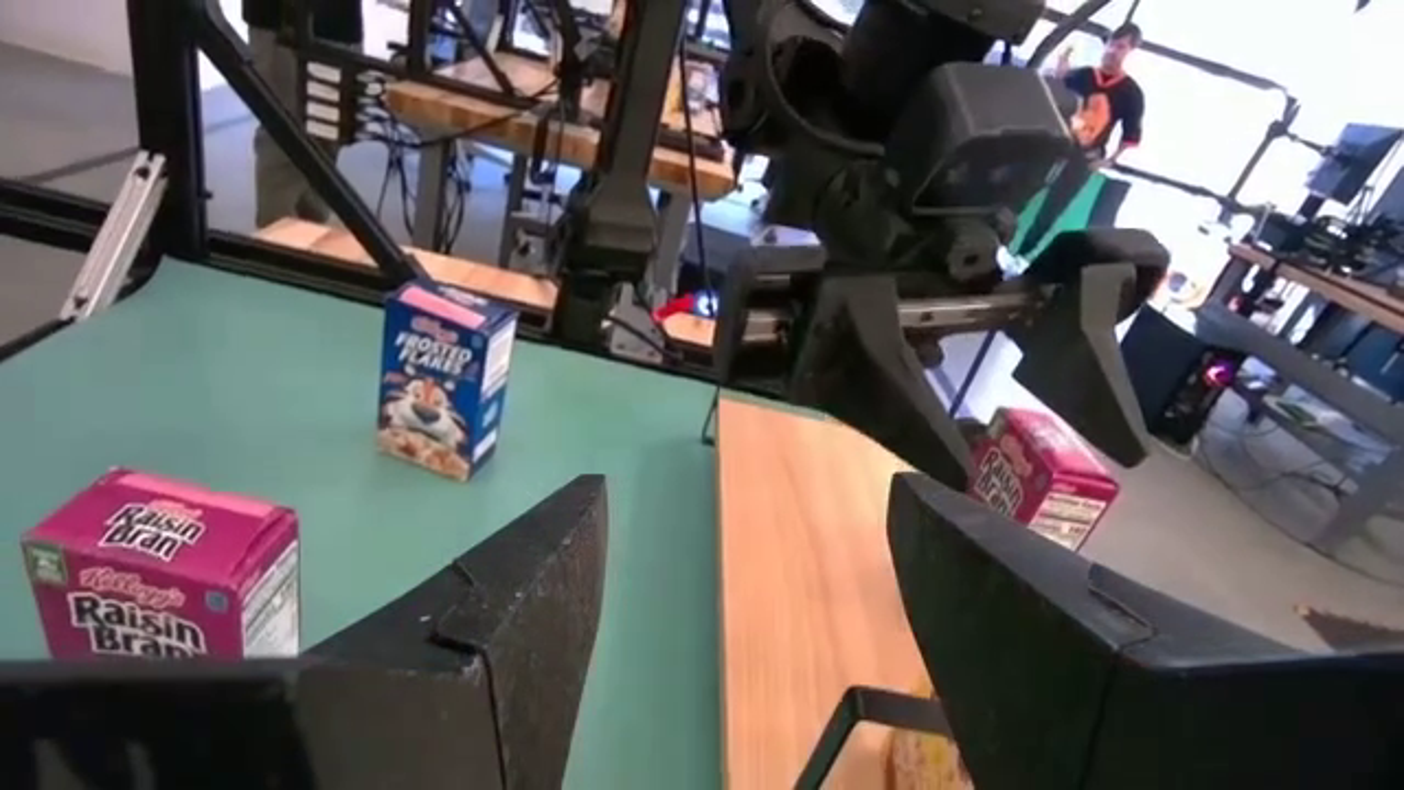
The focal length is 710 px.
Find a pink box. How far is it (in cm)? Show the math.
Pixel: (1032, 475)
Opposite edges: (981, 434), (1100, 516)
Apparent span = √((1100 - 981)² + (516 - 434)²) = 145 px
Physical span ≈ 8.0 cm
Depth = focal length × physical span / apparent span = 710 × 8.0 / 145 = 39.2 cm
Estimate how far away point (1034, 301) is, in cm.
28.8
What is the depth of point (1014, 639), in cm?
7.5
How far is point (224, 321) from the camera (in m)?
0.587
